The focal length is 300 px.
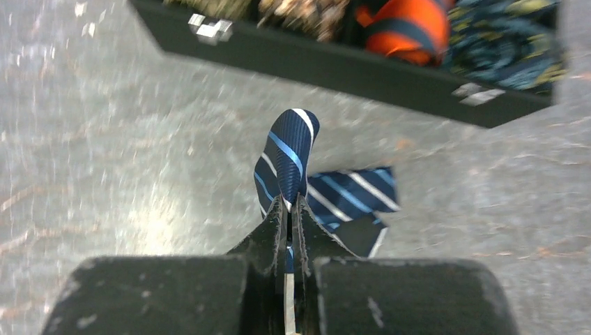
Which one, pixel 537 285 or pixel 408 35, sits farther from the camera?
pixel 537 285

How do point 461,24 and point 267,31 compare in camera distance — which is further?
point 461,24

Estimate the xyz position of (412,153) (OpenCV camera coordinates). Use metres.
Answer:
(0.121, -0.016, 0.307)

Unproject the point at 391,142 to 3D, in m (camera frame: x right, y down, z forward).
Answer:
(0.099, -0.026, 0.306)

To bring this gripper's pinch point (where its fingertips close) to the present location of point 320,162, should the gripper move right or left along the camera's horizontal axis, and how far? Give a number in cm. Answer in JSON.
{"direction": "right", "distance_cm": 2.8}

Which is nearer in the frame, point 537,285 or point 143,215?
point 143,215

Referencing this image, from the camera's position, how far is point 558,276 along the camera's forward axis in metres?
0.302

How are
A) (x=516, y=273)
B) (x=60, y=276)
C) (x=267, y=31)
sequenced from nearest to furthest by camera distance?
(x=267, y=31)
(x=60, y=276)
(x=516, y=273)

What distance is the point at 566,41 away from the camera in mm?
344

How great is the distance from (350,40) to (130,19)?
220 mm

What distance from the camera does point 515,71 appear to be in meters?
0.233

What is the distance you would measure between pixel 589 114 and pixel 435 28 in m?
0.242

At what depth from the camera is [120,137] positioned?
28.4cm

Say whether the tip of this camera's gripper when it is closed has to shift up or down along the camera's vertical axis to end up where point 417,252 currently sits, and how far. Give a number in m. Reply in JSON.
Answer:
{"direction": "down", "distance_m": 0.065}

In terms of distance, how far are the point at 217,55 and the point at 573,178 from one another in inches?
15.37

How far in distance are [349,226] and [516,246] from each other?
6.91 inches

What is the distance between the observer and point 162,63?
29.7 cm

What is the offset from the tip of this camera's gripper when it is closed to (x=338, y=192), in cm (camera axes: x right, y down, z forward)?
(4.4, 0.6, 13.7)

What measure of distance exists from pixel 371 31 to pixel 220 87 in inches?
5.91

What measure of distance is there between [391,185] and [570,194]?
7.90 inches

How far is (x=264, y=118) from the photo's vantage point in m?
0.298

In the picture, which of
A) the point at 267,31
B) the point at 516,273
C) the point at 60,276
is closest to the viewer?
the point at 267,31

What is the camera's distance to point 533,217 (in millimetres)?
308

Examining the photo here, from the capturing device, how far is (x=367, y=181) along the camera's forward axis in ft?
0.944

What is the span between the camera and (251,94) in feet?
0.986

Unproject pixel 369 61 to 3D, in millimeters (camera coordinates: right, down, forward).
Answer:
(60, -85, 240)

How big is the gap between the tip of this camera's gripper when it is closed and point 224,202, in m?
0.149
